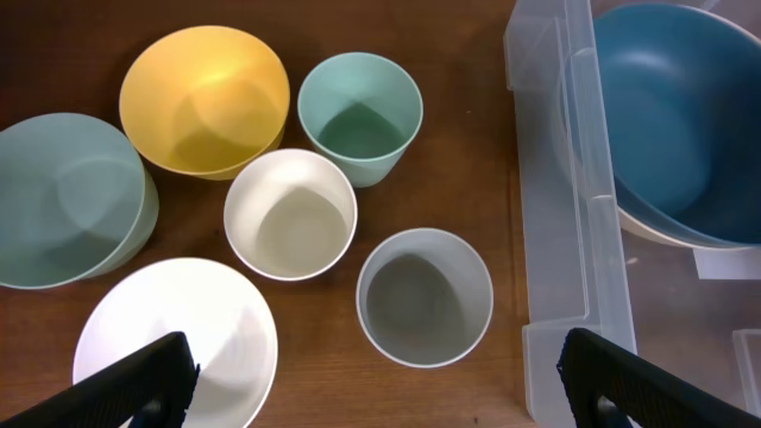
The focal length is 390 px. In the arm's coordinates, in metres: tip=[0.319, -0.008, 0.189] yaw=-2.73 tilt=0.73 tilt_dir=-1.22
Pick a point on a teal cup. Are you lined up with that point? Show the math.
Teal cup: pixel (77, 189)
Going straight down, the gripper lands at: (367, 336)
Error right in the image: about -0.225 m
Error up in the image: about 0.104 m
Image right, in the arm's axes = (cos(yaw), sin(yaw)) = (cos(-2.73), sin(-2.73)) = (-0.916, -0.400)
Image up, in the arm's axes = (-sin(yaw), cos(yaw)) = (0.400, -0.916)
Move = error right * image right + error up * image up = -0.225 * (-0.916, -0.400) + 0.104 * (0.400, -0.916) = (0.248, -0.005) m
Target = tip + move = (0.319, -0.008) + (0.248, -0.005) = (0.567, -0.013) m
Length of the move = sqrt(0.248^2 + (-0.005)^2) = 0.248 m
Lined up (within 0.02 m)? 0.248 >= 0.02, so no
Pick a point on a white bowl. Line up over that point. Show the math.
White bowl: pixel (186, 295)
Going straight down, the gripper lands at: (367, 336)
Error right in the image: about -0.127 m
Error up in the image: about 0.025 m
Image right, in the arm's axes = (cos(yaw), sin(yaw)) = (cos(-2.73), sin(-2.73)) = (-0.916, -0.400)
Image up, in the arm's axes = (-sin(yaw), cos(yaw)) = (0.400, -0.916)
Move = error right * image right + error up * image up = -0.127 * (-0.916, -0.400) + 0.025 * (0.400, -0.916) = (0.126, 0.028) m
Target = tip + move = (0.319, -0.008) + (0.126, 0.028) = (0.445, 0.020) m
Length of the move = sqrt(0.126^2 + 0.028^2) = 0.129 m
Lined up already (within 0.02 m)? 0.129 >= 0.02, so no
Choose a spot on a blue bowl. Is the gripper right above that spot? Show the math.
Blue bowl: pixel (680, 57)
Going straight down, the gripper lands at: (367, 336)
Error right in the image: about 0.267 m
Error up in the image: about 0.229 m
Image right, in the arm's axes = (cos(yaw), sin(yaw)) = (cos(-2.73), sin(-2.73)) = (-0.916, -0.400)
Image up, in the arm's axes = (-sin(yaw), cos(yaw)) = (0.400, -0.916)
Move = error right * image right + error up * image up = 0.267 * (-0.916, -0.400) + 0.229 * (0.400, -0.916) = (-0.153, -0.317) m
Target = tip + move = (0.319, -0.008) + (-0.153, -0.317) = (0.166, -0.325) m
Length of the move = sqrt((-0.153)^2 + (-0.317)^2) = 0.352 m
Lined up (within 0.02 m)? 0.352 >= 0.02, so no
